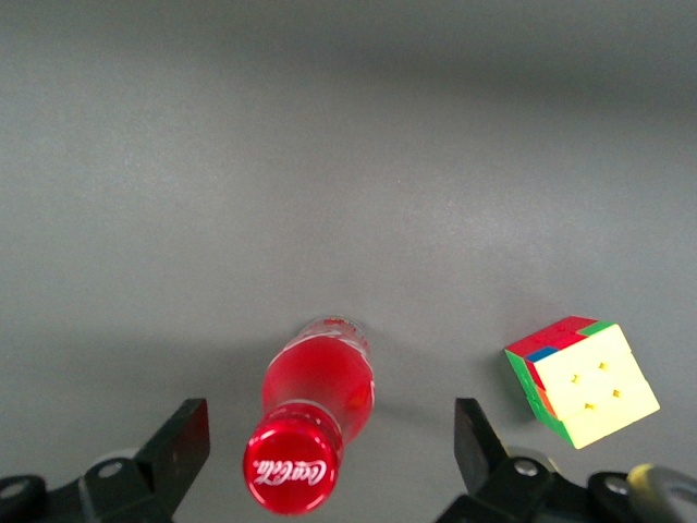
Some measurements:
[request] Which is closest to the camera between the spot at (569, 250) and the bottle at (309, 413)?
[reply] bottle at (309, 413)
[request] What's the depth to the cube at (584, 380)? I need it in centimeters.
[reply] 24.4
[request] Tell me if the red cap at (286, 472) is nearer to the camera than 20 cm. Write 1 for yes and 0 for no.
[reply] 1
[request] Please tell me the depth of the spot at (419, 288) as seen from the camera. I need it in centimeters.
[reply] 30.2
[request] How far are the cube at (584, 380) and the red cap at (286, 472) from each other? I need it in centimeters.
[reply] 20.0
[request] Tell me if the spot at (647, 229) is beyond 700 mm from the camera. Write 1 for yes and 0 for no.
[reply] 0
